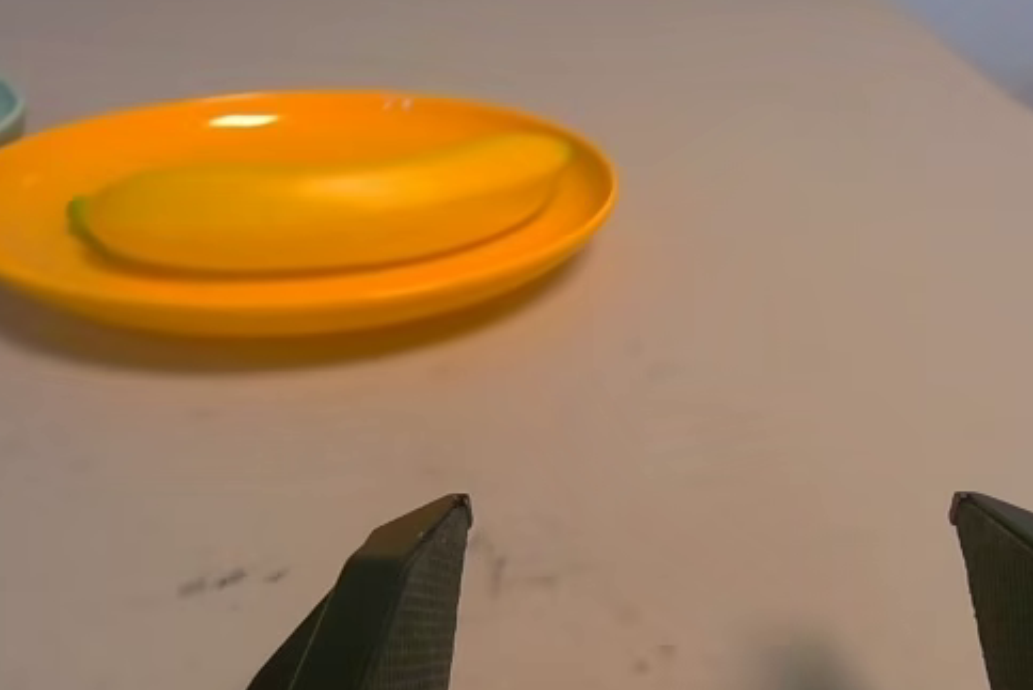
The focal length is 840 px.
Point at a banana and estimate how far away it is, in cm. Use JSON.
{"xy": [233, 218], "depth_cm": 23.9}
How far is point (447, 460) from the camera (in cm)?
21.1
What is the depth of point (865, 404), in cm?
23.8
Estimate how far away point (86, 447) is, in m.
0.207
